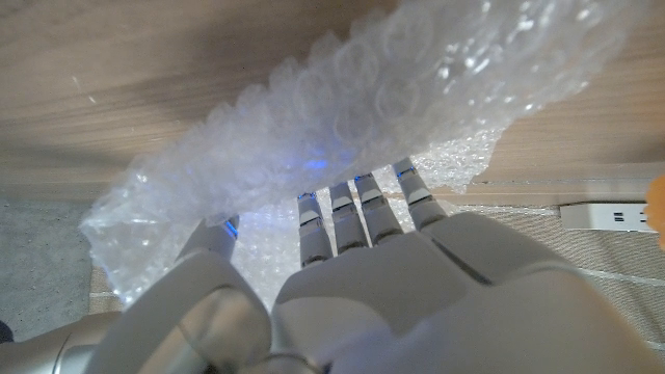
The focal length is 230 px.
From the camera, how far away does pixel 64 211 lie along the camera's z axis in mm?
708

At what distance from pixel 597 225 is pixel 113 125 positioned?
671 millimetres

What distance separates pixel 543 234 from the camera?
0.496 m

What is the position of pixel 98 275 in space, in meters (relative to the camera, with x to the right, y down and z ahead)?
(-0.758, 0.251, 0.764)

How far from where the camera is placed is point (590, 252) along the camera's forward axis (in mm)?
472

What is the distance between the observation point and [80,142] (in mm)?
160

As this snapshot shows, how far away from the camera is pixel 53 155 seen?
0.621 ft

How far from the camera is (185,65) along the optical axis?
8.4cm

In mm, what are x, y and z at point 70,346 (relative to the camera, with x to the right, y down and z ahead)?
(-166, 91, 149)

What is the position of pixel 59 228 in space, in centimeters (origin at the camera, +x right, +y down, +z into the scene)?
(-80.7, 9.7, 69.7)

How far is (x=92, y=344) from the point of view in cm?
15.3

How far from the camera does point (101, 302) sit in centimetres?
74.6

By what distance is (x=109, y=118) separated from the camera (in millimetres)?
125
